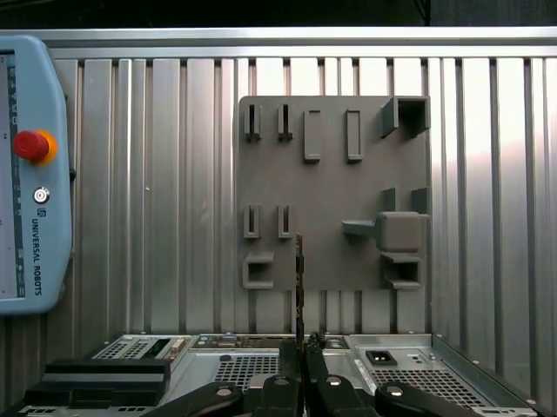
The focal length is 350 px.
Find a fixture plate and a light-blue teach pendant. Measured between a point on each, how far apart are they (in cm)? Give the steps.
Fixture plate: pixel (331, 186), depth ≈ 38.3 cm
Light-blue teach pendant: pixel (26, 174), depth ≈ 35.5 cm
Offset across the image ≈ 32.0 cm
Depth offset = 38.3 - 35.5 = 2.8 cm
Distance = √(offset across the image² + depth offset²) = √(32.0² + 2.8²) = 32.1 cm
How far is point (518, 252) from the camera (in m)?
0.384
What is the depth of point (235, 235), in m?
0.387
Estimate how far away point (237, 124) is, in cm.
39.1
